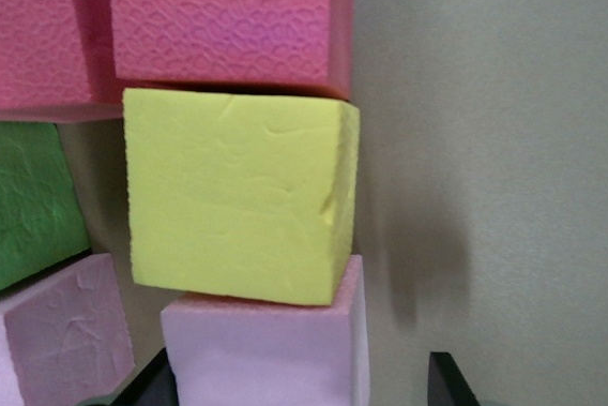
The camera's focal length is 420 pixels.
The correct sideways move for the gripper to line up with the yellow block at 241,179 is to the left.
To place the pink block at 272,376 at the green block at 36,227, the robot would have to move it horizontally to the left in the image.
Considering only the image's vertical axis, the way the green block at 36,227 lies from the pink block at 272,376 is up.
